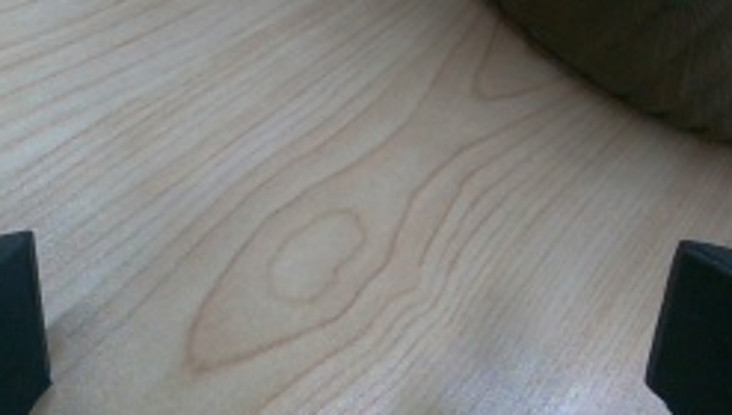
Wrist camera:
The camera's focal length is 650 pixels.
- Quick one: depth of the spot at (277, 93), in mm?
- 138 mm.
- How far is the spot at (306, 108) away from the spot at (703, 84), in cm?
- 10.1 cm.
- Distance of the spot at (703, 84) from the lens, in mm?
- 171 mm.
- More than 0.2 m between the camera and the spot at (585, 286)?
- No.
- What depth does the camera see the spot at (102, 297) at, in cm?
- 10.0 cm.
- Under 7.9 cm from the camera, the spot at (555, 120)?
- No.
